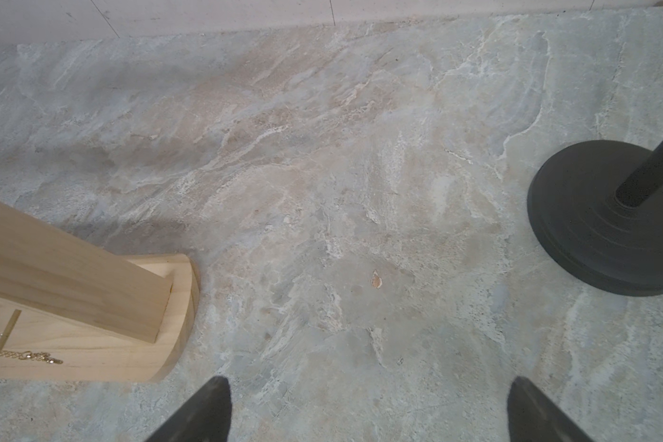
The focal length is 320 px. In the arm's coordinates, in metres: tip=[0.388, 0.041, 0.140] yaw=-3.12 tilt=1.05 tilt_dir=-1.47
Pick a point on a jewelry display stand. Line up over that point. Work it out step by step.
Jewelry display stand: pixel (39, 306)
Going straight down, the gripper lands at: (394, 413)
Error right in the picture ~ -0.167 m
Error up in the picture ~ 0.038 m
Picture right, in the arm's axes = (cos(yaw), sin(yaw)) = (cos(-3.12), sin(-3.12)) = (-1.000, -0.022)
Picture up, in the arm's axes = (-sin(yaw), cos(yaw)) = (0.022, -1.000)
Move = error right * picture right + error up * picture up = -0.167 * (-1.000, -0.022) + 0.038 * (0.022, -1.000) = (0.168, -0.034) m
New position = tip + move = (0.388, 0.041) + (0.168, -0.034) = (0.556, 0.007) m
Length of the move = sqrt(0.168**2 + (-0.034)**2) = 0.171 m
Lined up to begin with (within 0.02 m)? 0.171 >= 0.02, so no
